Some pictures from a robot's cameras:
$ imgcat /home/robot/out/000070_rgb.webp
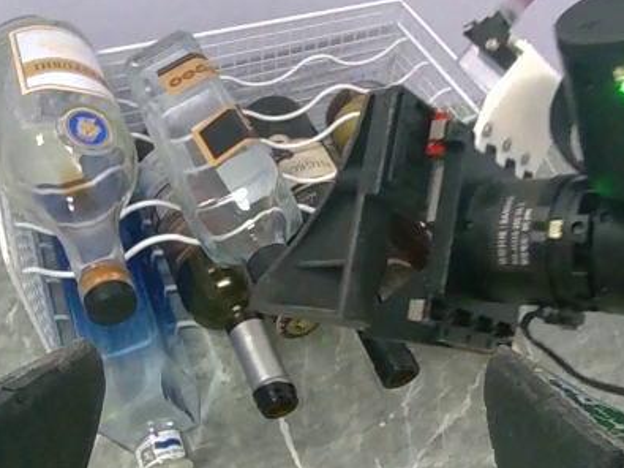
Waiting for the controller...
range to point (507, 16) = 32.5 cm
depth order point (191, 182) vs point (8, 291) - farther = Point (8, 291)
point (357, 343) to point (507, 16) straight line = 29.9 cm
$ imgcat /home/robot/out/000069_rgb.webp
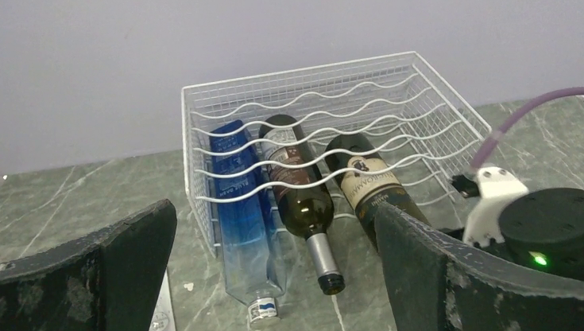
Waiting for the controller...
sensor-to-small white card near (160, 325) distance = 40.4 cm
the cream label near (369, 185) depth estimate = 42.6 cm
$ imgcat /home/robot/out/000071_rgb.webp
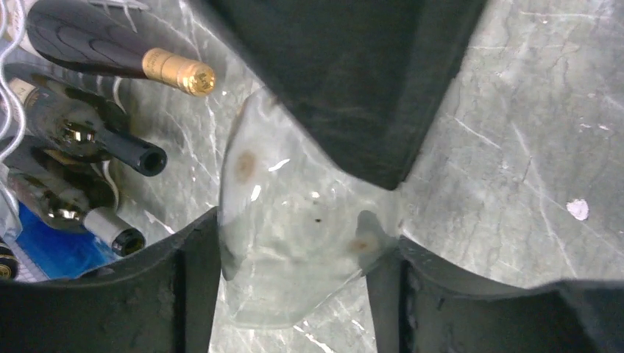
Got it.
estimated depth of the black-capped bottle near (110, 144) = 30.6 cm
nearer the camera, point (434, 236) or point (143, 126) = Point (434, 236)
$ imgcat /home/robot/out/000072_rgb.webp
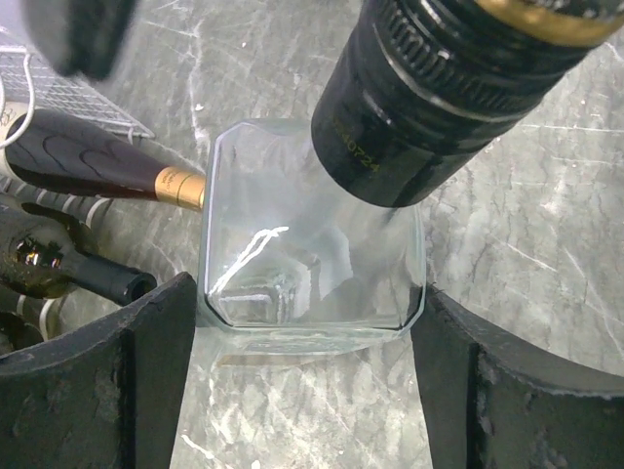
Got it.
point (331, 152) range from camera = 8.7 cm
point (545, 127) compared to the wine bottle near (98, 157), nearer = Point (545, 127)
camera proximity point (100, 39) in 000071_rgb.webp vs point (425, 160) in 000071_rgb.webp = Point (425, 160) in 000071_rgb.webp
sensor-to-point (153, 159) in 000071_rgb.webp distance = 29.4 cm
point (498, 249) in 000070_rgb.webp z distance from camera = 27.8 cm
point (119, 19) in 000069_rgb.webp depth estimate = 46.6 cm
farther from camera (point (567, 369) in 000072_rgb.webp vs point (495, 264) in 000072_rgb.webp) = Point (495, 264) in 000072_rgb.webp
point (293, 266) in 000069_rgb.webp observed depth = 45.7 cm
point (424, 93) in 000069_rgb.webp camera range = 53.6 cm
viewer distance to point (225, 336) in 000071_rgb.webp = 31.4 cm
